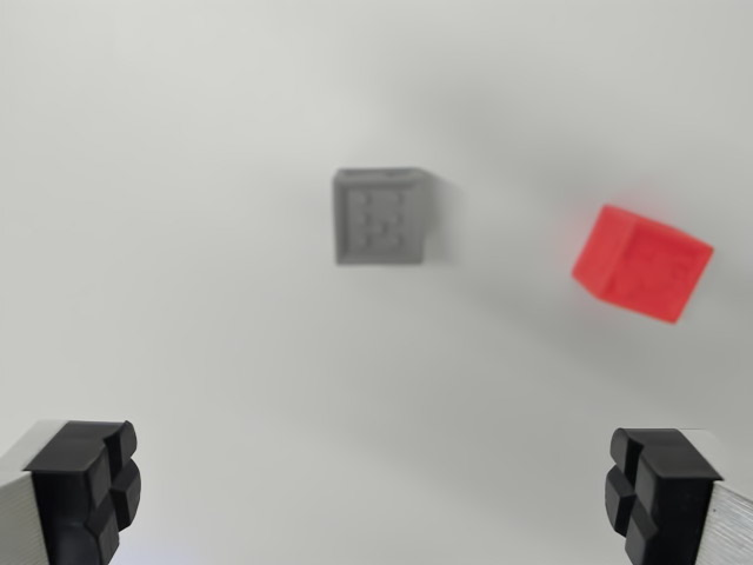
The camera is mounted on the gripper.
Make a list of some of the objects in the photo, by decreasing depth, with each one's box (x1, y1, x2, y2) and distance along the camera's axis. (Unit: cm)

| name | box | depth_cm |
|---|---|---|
| red cube | [573, 205, 713, 323] | 36.7 |
| gray cube | [333, 168, 429, 265] | 36.1 |

